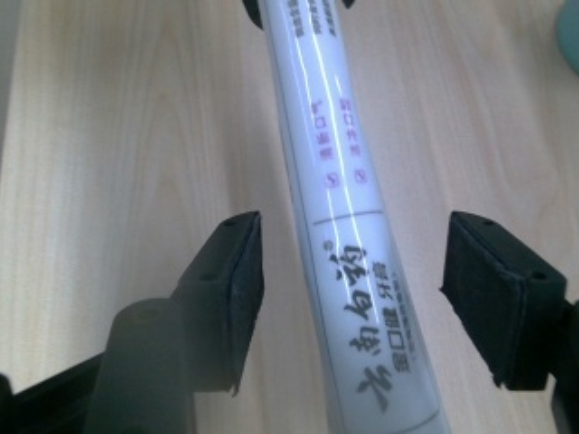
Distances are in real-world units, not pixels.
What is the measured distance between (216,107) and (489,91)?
0.139m

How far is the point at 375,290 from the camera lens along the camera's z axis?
94mm

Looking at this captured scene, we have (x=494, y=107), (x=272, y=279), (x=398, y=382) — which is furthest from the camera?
(x=494, y=107)

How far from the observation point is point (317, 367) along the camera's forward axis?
0.523 feet

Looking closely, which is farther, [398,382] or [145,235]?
[145,235]

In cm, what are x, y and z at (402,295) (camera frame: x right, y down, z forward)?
(2.8, 2.0, 9.6)

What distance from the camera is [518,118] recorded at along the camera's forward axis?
0.191 meters

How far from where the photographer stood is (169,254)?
172 mm

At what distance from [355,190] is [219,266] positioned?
4.2 cm

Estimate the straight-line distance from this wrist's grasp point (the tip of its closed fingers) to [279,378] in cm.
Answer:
7.8

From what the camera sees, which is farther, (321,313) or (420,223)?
(420,223)

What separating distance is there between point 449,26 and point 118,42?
0.174m

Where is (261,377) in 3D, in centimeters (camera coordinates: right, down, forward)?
(-1.1, 6.4, 15.8)

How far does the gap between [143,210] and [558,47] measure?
23.1 centimetres

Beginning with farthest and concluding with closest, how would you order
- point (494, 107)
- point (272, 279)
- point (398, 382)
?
1. point (494, 107)
2. point (272, 279)
3. point (398, 382)

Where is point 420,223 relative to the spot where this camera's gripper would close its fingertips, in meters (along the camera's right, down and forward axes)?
(0.042, -0.003, 0.065)

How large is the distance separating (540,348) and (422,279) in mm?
102

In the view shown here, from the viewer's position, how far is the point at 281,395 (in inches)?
6.15

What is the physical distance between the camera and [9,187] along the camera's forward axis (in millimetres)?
180

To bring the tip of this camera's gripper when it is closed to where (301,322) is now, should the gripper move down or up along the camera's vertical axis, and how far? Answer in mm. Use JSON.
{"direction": "down", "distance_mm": 38}

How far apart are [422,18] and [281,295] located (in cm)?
16.6

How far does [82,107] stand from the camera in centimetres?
19.2

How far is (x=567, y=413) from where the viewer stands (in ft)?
0.199

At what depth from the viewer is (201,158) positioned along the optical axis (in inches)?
7.27

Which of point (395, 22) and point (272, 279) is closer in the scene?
point (272, 279)

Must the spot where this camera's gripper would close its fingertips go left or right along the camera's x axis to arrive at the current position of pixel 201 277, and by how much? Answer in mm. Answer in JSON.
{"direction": "left", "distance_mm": 34}

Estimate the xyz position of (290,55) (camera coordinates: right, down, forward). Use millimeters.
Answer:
(0, -46, 111)
